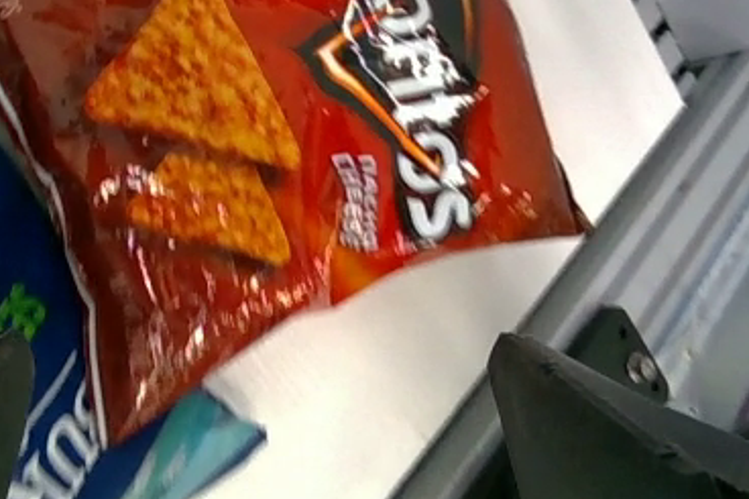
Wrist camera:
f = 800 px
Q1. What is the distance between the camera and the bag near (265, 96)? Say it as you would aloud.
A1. ten inches

